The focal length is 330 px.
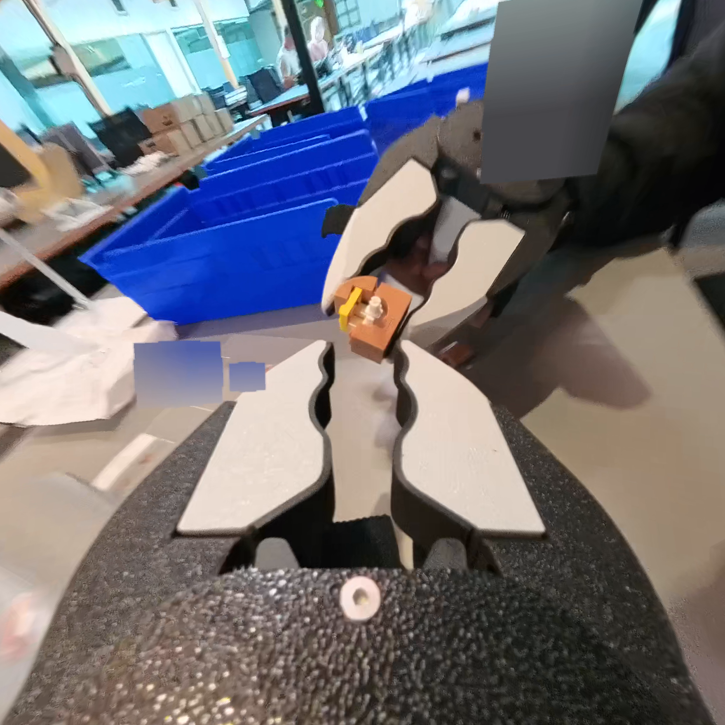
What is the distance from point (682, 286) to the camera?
0.793 ft

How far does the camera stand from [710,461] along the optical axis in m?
0.160

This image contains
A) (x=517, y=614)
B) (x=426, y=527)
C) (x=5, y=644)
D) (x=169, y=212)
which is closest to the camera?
(x=517, y=614)

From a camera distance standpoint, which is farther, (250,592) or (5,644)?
(5,644)

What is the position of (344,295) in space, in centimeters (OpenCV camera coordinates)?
(-0.8, -3.0, 15.3)

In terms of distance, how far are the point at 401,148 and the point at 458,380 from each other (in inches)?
5.60

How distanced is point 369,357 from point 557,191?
12.7 cm

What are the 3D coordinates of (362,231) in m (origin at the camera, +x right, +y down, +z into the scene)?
(0.000, -0.065, 0.167)

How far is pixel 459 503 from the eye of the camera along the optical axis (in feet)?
0.216

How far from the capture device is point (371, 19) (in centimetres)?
500.3

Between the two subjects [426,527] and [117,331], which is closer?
[426,527]

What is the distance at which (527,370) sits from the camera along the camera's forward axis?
0.746ft

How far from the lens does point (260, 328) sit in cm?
35.4

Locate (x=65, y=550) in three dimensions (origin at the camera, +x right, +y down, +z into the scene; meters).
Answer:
(-0.158, 0.101, 0.175)

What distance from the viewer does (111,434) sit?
0.296 m

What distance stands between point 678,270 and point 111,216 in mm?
2092

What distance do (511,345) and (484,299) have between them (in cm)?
10.4

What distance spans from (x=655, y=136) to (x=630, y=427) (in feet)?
0.743

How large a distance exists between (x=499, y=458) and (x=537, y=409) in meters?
0.151

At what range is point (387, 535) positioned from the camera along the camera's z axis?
0.174 metres

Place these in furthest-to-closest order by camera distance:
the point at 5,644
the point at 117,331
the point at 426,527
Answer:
the point at 117,331 > the point at 5,644 > the point at 426,527

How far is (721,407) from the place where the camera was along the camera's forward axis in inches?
6.96

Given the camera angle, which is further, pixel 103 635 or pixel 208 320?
pixel 208 320
